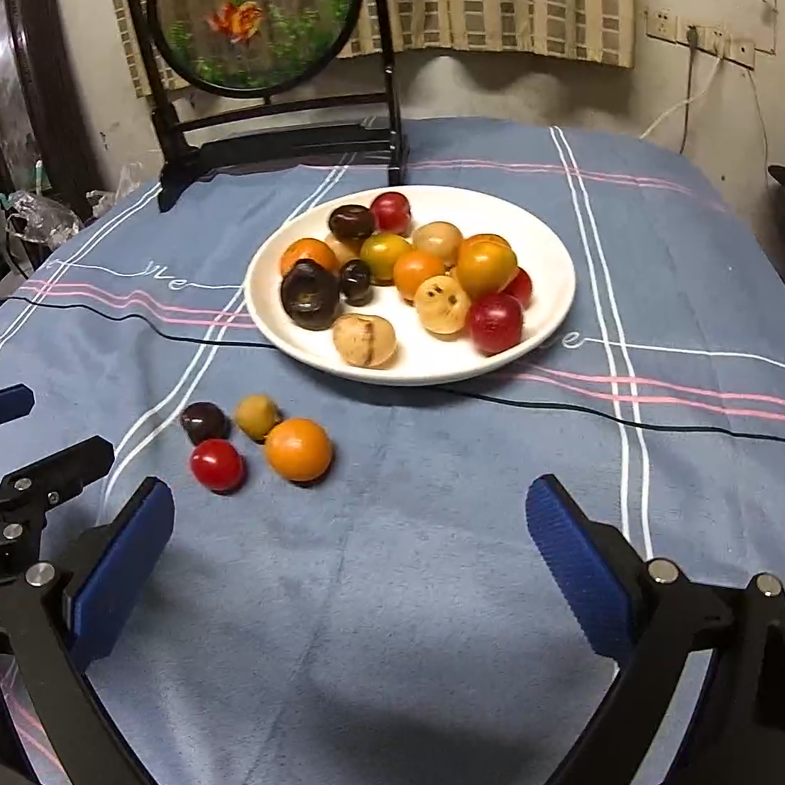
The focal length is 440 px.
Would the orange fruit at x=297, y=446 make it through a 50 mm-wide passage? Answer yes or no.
Yes
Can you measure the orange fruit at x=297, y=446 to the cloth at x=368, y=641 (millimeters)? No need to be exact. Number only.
108
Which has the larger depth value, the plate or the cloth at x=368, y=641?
plate
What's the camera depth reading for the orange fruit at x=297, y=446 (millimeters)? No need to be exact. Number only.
228
